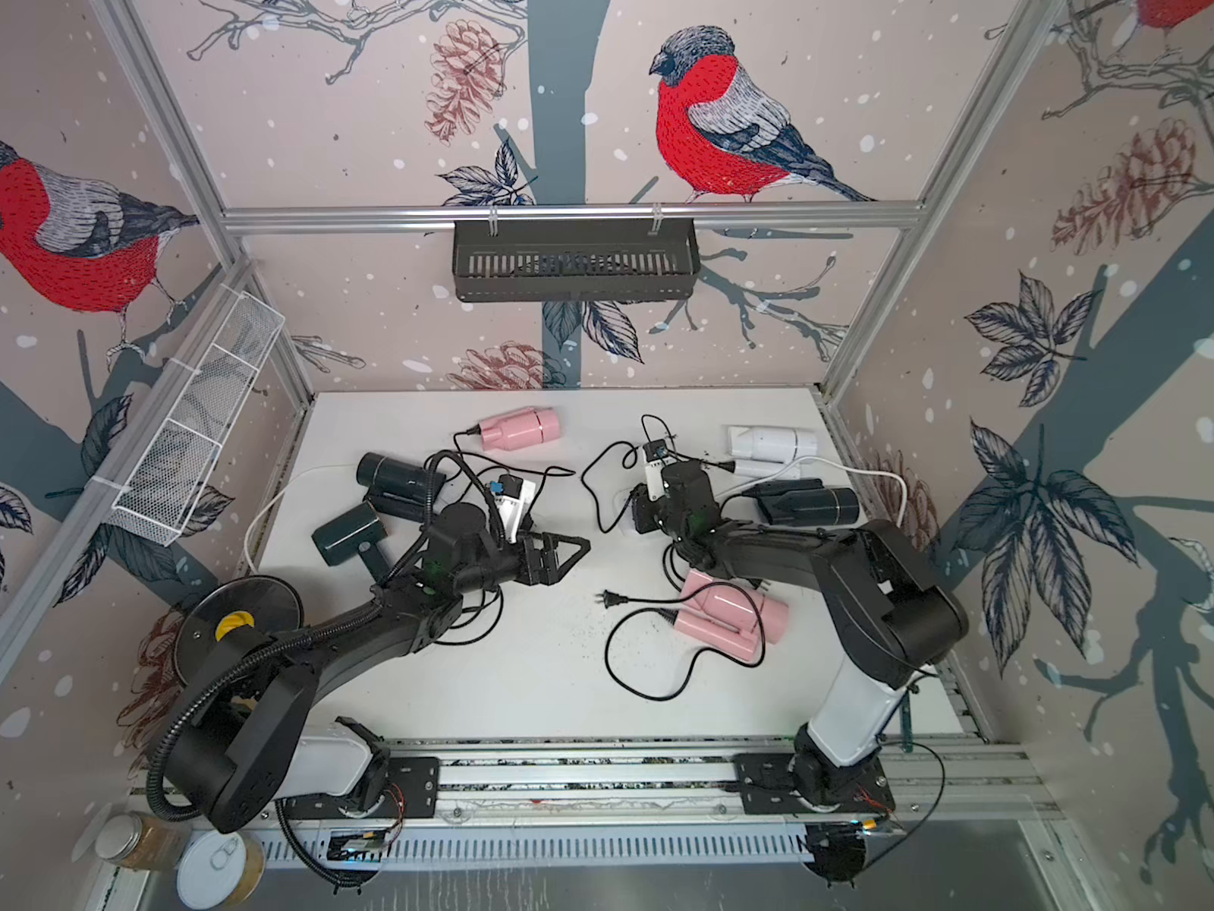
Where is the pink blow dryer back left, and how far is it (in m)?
(514, 430), 1.088 m
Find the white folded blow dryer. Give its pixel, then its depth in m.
(759, 451), 1.064 m
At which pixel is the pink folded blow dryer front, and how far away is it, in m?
(731, 619), 0.862 m
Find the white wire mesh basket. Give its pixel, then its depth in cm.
(242, 334), 105.1 cm
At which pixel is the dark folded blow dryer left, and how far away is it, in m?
(405, 490), 1.012 m
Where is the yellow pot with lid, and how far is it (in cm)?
(228, 621), 75.5 cm
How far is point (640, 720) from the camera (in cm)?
82.0
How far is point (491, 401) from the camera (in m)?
1.250
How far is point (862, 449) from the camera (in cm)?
116.3
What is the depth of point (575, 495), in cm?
104.9
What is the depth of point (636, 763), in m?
0.776
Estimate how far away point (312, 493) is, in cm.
106.1
